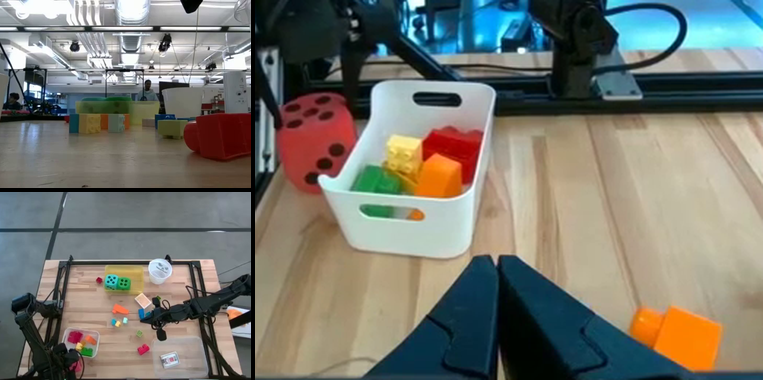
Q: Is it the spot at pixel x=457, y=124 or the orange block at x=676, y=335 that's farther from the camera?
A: the spot at pixel x=457, y=124
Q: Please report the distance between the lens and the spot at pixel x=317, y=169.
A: about 47.2 centimeters
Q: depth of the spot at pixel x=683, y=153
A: about 56.8 centimeters
